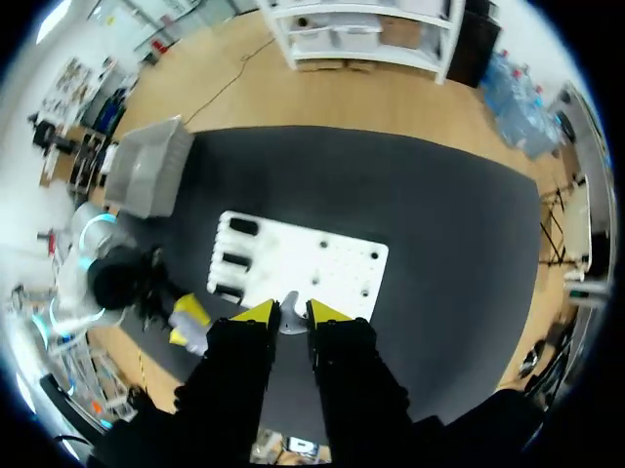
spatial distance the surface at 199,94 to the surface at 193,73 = 22.0 in
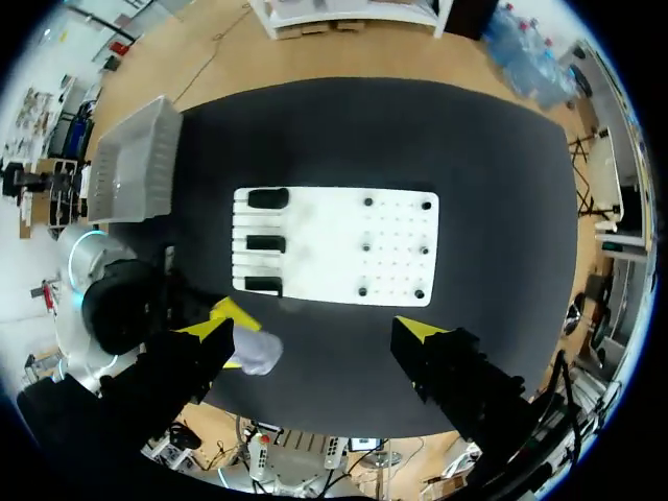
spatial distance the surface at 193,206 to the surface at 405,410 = 21.3 in
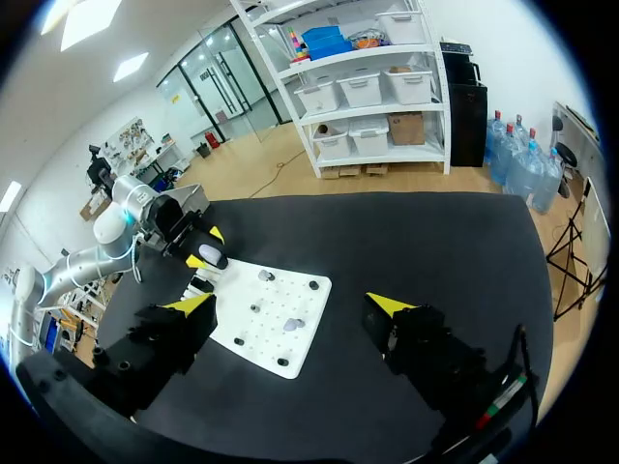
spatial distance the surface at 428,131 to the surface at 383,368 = 78.0 in
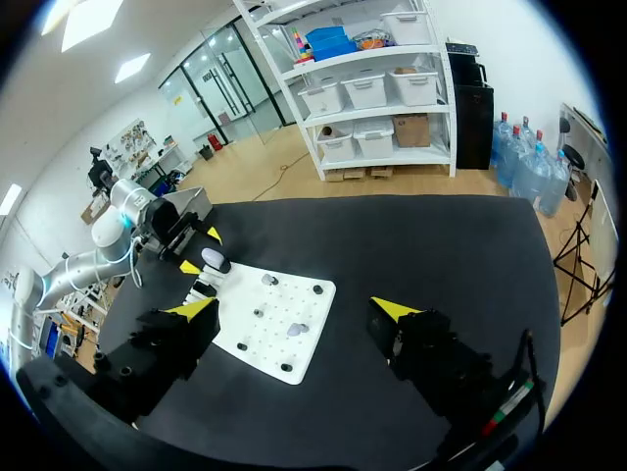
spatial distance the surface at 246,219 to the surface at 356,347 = 15.3 in
